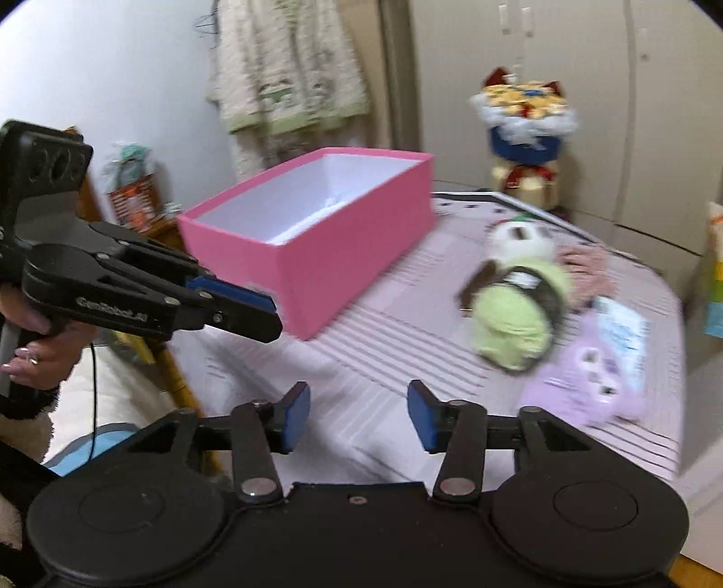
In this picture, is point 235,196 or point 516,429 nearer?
point 516,429

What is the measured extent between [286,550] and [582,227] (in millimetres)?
1150

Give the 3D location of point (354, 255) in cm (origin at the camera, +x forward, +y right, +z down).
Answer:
(34.1, -0.2, -6.0)

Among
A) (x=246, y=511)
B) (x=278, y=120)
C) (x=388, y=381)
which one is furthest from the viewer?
(x=278, y=120)

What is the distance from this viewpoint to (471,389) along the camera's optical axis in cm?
26.5

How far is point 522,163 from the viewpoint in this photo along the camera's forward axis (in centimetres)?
71.6

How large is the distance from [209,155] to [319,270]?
1.510 m

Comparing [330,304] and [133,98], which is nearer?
[330,304]

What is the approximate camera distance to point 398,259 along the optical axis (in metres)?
0.427

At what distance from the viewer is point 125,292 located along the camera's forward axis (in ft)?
0.400

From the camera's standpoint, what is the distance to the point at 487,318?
10.27 inches

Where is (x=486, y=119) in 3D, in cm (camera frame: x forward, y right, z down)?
(65.2, 30.3, -45.5)

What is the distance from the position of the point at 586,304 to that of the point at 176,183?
1.656 meters

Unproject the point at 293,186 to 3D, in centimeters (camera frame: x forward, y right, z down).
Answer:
(49.3, -10.0, -19.8)

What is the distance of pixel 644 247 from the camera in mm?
759

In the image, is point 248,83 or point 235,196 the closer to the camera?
point 235,196

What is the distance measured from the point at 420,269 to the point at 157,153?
146.2 cm

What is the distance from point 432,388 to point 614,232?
0.970 meters

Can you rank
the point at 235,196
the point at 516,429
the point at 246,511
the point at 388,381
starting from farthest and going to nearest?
the point at 235,196 → the point at 388,381 → the point at 516,429 → the point at 246,511

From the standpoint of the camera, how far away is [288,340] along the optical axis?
1.078 ft

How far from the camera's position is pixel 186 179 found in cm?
138.9

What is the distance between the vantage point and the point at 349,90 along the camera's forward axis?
1.040 m

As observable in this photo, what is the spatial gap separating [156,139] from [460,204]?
140.4 centimetres
